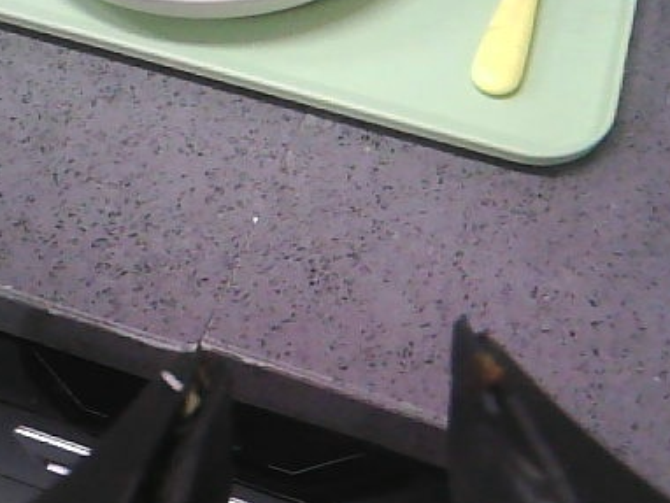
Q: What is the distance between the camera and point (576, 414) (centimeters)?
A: 30.9
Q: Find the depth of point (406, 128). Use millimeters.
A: 361
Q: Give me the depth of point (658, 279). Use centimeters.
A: 33.7
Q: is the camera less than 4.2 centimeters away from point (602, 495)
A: No.
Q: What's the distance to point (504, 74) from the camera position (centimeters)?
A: 38.0
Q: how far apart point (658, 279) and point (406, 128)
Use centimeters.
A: 11.5
